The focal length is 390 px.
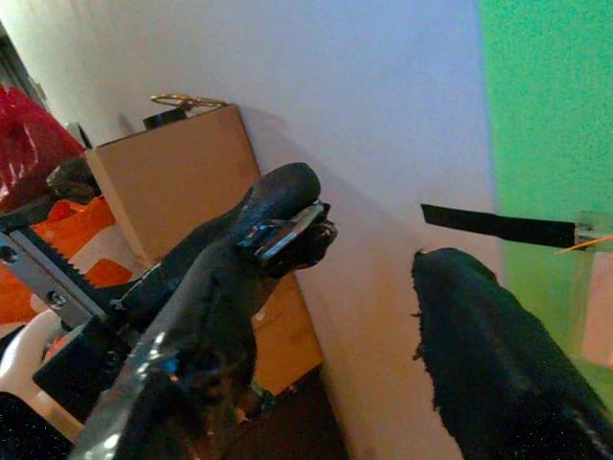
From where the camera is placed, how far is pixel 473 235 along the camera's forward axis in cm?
29.6

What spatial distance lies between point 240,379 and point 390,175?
0.300m

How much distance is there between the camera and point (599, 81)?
0.193 meters

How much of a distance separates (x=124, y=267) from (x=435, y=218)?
20.73 inches

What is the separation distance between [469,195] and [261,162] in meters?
0.305

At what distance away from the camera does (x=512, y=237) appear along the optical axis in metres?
0.268

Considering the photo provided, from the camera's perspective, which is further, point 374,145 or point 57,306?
point 374,145

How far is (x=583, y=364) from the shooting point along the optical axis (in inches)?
10.21

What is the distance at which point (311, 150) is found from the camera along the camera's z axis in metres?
0.427

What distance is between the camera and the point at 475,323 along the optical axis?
0.071m

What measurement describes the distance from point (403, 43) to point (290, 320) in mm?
417

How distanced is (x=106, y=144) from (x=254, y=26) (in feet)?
0.694

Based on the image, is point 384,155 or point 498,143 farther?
point 384,155

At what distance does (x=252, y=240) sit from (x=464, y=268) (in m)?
0.049

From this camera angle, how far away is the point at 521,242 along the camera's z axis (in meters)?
0.264

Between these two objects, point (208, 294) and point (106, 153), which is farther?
point (106, 153)

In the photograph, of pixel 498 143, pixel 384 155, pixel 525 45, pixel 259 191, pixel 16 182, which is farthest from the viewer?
pixel 16 182

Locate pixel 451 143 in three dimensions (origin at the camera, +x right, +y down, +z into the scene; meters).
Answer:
(0.105, -0.058, 0.278)

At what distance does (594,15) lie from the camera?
18.5 centimetres

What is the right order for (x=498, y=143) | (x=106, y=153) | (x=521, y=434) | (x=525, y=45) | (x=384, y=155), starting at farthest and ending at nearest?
(x=106, y=153), (x=384, y=155), (x=498, y=143), (x=525, y=45), (x=521, y=434)

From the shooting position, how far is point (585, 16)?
187 millimetres

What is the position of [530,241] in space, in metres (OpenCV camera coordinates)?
(0.151, 0.011, 0.257)

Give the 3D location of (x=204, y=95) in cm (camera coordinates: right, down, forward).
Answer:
(-15.0, -19.1, 57.5)
